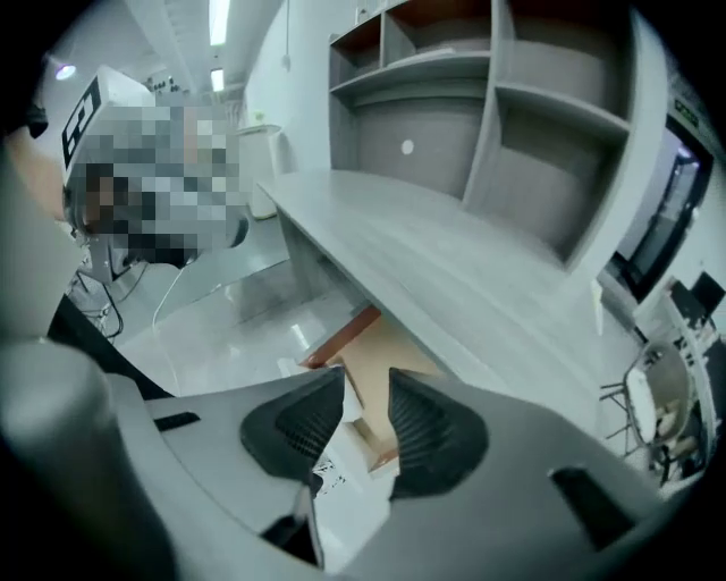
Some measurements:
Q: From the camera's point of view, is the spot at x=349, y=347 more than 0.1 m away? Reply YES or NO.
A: YES
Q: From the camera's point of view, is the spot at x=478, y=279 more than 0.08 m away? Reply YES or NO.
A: YES
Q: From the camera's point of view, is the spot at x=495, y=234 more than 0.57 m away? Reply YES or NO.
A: NO
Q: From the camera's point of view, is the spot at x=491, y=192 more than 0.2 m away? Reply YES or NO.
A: YES
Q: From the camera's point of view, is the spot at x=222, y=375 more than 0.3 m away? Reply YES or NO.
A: YES
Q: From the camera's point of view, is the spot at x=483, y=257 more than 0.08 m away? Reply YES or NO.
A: YES
